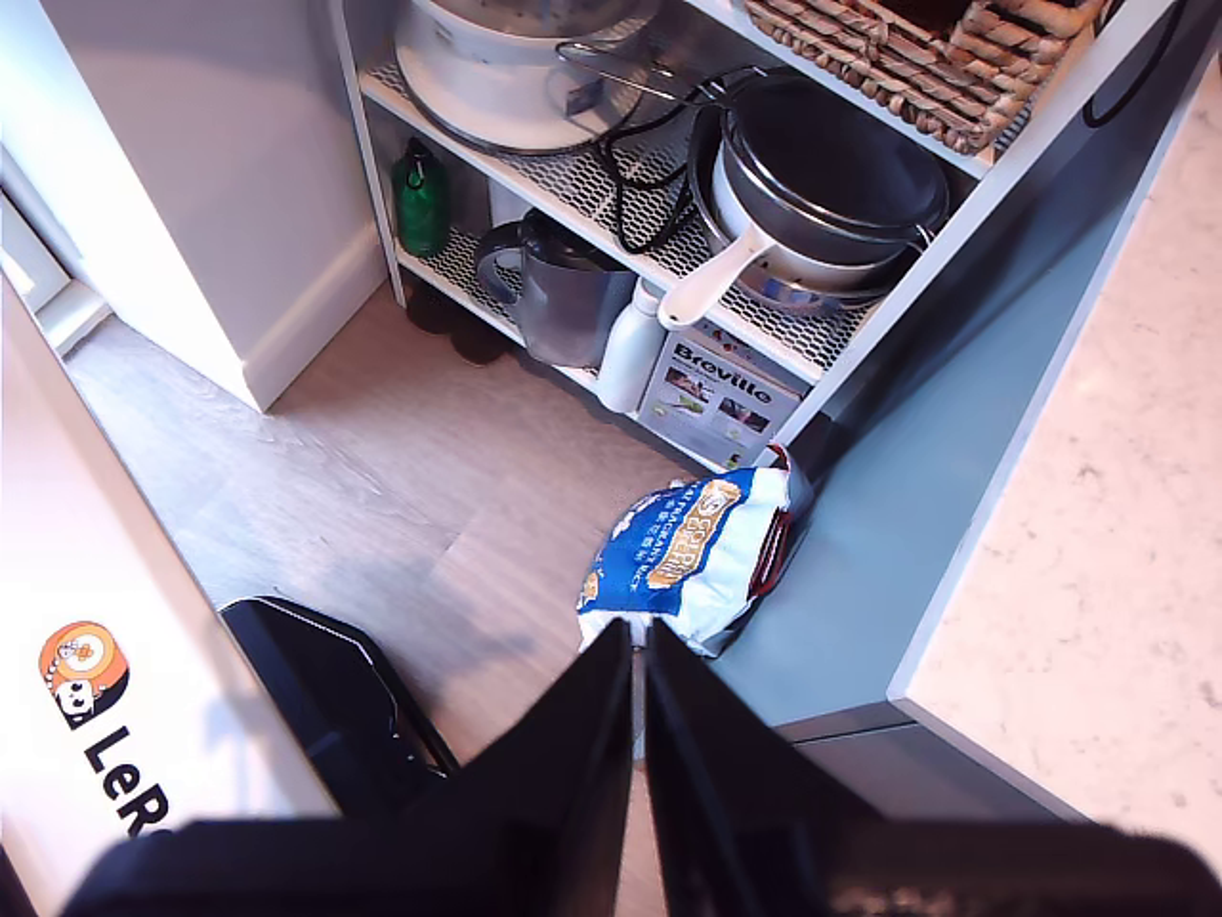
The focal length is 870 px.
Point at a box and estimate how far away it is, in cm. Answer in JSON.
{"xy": [718, 400], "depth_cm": 104.6}
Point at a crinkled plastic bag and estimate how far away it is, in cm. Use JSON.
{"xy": [694, 553], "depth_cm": 104.1}
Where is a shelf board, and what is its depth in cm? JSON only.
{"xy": [566, 186], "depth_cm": 91.8}
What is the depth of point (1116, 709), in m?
0.342
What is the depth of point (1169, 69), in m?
0.572
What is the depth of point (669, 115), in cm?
93.3
